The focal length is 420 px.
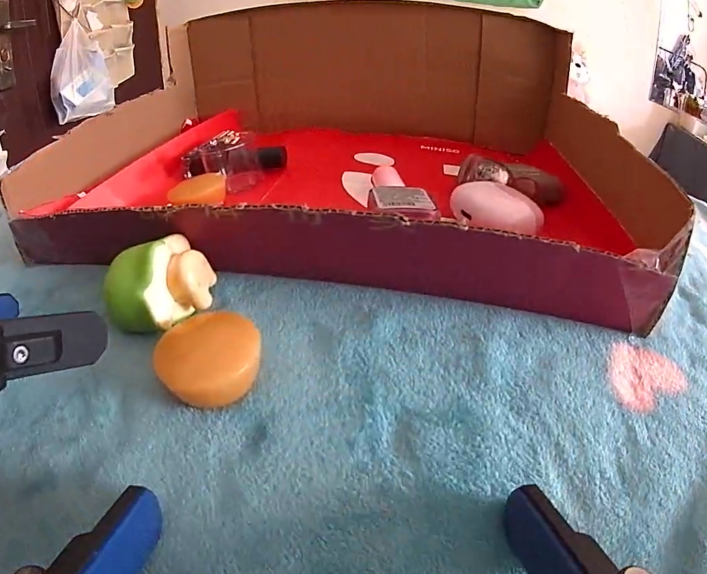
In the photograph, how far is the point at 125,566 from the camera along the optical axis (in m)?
0.070

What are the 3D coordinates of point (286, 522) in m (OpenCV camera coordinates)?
(-0.018, 0.062, 0.097)

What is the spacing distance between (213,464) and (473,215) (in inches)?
6.80

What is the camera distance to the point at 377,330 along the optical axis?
16.0 cm

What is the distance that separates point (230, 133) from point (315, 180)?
0.101 m

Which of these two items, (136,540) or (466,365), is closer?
(136,540)

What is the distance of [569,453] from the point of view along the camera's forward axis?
0.115m

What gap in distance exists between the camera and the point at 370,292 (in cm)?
18.2

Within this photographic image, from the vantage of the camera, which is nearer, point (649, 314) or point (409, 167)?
point (649, 314)

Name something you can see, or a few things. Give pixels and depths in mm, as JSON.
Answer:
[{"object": "toy", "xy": [139, 289], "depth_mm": 143}]

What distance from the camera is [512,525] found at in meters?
0.092

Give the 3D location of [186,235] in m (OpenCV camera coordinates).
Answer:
(-0.072, -0.025, 0.174)

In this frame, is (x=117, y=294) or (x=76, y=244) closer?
(x=117, y=294)

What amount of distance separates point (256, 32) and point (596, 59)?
1280 millimetres

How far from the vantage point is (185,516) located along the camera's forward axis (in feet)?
0.314

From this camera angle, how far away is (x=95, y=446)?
112 millimetres

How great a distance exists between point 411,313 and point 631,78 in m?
1.513

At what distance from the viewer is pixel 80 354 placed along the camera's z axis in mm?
112
